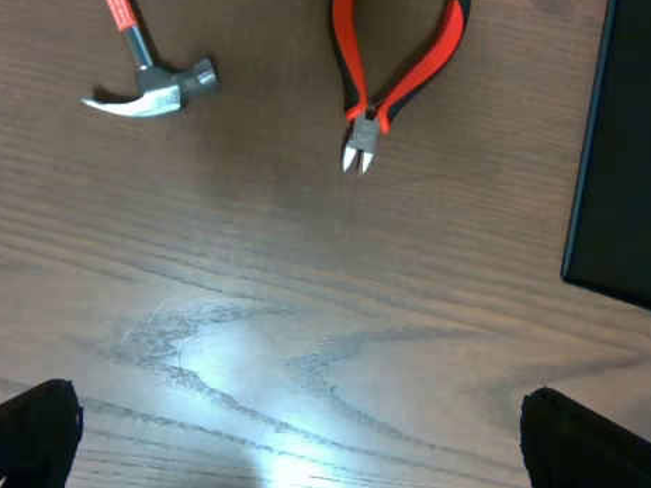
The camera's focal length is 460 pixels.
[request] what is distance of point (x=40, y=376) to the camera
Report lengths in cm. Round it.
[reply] 24
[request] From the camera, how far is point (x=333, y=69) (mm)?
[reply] 242
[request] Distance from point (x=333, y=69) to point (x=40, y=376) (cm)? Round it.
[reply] 23
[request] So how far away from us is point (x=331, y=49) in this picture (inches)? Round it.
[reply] 9
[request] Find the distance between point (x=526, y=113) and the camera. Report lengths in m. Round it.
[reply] 0.26
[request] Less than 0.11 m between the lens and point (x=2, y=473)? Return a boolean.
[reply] True
